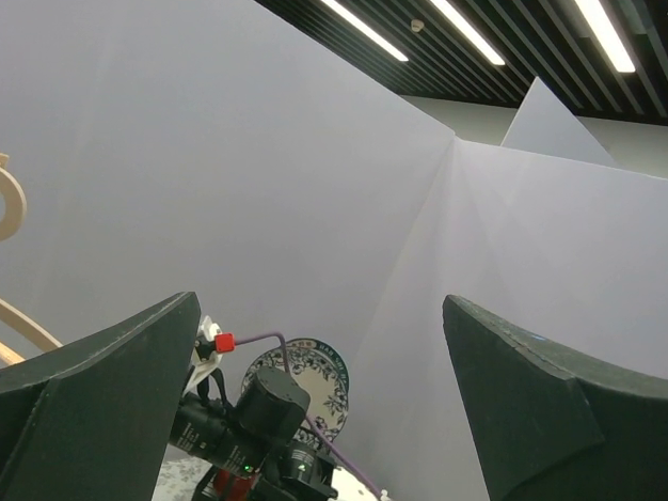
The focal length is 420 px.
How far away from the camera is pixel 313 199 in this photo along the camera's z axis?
956 millimetres

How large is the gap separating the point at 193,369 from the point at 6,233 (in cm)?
21.9

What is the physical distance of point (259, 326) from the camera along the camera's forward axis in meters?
0.998

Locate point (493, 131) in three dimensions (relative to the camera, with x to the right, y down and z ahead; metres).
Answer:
(1.523, -1.131, 4.023)

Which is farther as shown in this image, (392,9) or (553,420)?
(392,9)

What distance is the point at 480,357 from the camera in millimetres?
116

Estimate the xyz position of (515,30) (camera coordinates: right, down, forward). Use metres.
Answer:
(1.175, -1.420, 2.712)

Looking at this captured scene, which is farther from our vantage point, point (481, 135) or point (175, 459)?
point (481, 135)

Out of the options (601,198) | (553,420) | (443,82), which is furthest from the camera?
(443,82)

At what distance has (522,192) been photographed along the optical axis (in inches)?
36.60

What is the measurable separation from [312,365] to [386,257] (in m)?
0.433

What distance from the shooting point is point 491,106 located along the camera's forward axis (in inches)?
160.68

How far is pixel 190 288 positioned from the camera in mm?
863

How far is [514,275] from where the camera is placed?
35.74 inches

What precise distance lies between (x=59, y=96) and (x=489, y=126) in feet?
13.301

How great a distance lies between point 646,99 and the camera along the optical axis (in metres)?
3.041

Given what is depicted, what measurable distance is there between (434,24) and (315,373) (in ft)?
9.680

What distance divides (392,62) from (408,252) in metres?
3.169

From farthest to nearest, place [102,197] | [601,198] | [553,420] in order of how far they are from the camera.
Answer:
[601,198]
[102,197]
[553,420]

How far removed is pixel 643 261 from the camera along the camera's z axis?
739mm

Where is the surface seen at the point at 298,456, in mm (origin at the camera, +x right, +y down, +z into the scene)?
(-40, 231, 465)

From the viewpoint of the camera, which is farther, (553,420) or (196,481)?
(196,481)

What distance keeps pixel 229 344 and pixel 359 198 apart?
0.665m
